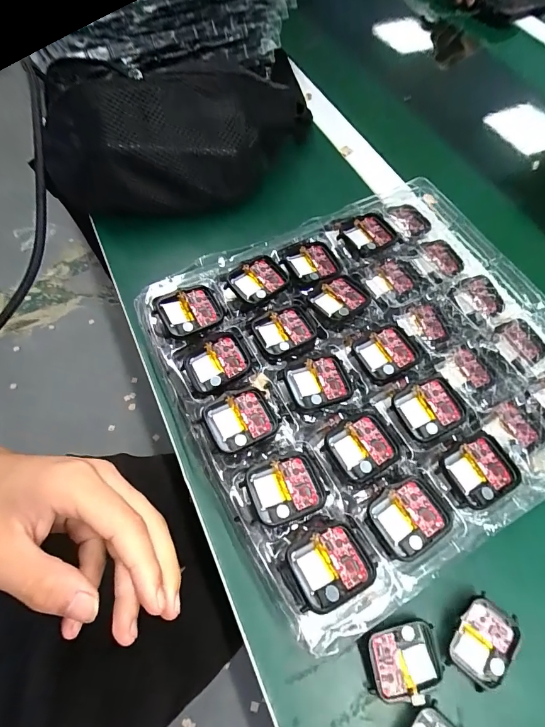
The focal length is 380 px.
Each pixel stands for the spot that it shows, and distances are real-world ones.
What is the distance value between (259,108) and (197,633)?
577mm

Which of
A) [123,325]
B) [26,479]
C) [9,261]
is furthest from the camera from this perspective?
[9,261]

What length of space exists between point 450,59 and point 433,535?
81.7 centimetres

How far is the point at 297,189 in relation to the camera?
17.36 inches

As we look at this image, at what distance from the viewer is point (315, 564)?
0.212 m

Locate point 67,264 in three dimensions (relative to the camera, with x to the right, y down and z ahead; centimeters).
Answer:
(-67.0, -32.1, 125.2)

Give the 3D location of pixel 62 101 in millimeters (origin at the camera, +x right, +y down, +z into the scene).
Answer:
(-179, -223, 328)

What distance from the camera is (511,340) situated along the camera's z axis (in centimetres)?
30.2

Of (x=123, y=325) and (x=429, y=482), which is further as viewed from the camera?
(x=123, y=325)

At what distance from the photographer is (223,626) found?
1.652 feet

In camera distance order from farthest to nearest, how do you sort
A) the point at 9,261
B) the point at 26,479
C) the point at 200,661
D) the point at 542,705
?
the point at 9,261 → the point at 200,661 → the point at 542,705 → the point at 26,479

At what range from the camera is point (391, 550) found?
0.729 ft

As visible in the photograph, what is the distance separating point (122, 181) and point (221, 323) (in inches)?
7.61

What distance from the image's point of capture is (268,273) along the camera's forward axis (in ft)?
1.005

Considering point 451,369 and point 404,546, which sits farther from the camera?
point 451,369

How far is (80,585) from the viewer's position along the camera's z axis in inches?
7.72

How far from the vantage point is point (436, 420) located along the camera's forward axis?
0.259m

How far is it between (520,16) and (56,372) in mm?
1263

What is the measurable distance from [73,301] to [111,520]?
3.788ft

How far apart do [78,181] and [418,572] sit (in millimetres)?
443

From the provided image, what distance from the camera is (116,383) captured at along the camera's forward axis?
3.578ft

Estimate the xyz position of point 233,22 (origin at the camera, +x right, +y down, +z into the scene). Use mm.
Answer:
(-44, -389, 439)

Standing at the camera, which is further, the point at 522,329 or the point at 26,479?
the point at 522,329
